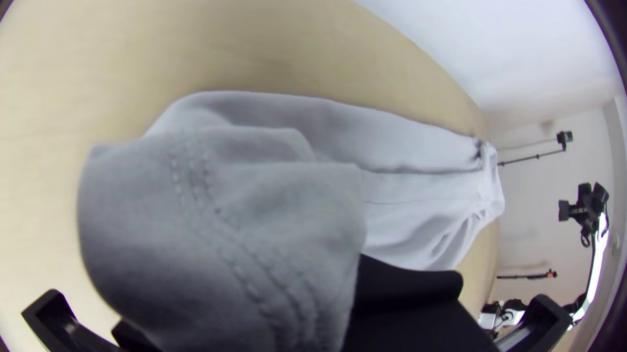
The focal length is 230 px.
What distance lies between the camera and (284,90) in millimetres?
137

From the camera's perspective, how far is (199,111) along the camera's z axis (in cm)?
8.7

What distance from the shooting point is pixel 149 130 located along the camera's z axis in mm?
92

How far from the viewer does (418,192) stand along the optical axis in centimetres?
16.2

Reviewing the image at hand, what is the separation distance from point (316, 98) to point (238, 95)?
5.2cm

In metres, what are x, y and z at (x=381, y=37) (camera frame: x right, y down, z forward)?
(0.103, -0.177, 0.229)

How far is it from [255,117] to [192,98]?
3.2cm

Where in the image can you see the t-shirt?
[223, 215]

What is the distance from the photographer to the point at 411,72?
0.256 meters

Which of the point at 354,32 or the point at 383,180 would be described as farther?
the point at 354,32

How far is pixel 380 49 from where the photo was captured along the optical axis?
0.219 meters

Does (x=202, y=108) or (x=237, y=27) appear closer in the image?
(x=202, y=108)

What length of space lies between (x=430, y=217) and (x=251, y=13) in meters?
0.218

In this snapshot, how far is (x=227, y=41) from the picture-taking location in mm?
120

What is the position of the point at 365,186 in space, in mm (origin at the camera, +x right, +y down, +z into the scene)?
(41, 5, 136)

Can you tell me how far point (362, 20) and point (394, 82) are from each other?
8.7 centimetres

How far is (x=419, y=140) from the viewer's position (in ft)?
0.571

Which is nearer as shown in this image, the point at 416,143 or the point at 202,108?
the point at 202,108
